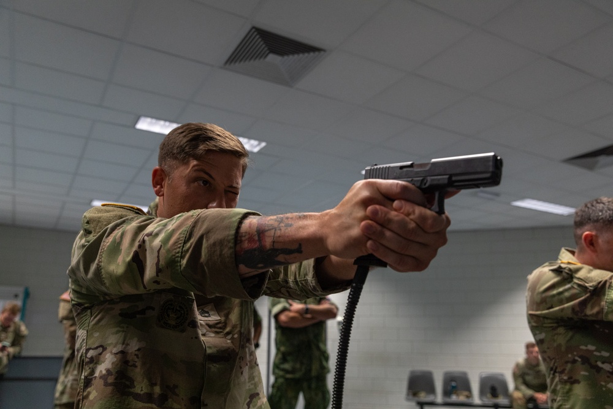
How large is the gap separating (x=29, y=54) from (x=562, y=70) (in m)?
3.82

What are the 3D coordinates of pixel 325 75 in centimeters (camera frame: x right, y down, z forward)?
(14, -97, 355)

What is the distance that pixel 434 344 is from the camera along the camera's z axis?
8172 millimetres

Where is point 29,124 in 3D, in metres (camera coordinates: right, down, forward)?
(-2.64, -0.76, 4.48)

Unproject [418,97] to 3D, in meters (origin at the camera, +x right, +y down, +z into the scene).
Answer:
(0.93, -0.88, 3.89)

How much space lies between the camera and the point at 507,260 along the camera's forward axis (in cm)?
822

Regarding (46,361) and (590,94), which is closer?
(590,94)

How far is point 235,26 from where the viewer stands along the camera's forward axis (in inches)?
116

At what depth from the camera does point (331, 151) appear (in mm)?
5094

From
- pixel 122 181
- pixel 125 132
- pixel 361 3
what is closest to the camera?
pixel 361 3

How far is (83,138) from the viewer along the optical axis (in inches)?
188

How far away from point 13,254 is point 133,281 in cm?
968

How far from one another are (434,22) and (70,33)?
7.60 ft

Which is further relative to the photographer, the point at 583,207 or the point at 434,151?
the point at 434,151

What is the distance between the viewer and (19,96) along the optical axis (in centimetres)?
391

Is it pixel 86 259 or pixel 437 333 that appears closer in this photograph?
pixel 86 259

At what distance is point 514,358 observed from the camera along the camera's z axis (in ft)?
25.2

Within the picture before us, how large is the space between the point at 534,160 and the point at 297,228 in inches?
209

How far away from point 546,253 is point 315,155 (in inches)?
202

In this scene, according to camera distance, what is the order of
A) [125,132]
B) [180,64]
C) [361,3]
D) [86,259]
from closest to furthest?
1. [86,259]
2. [361,3]
3. [180,64]
4. [125,132]

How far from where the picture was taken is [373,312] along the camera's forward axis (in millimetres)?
8664

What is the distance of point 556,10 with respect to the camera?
2.76 metres

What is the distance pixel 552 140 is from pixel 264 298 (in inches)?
256
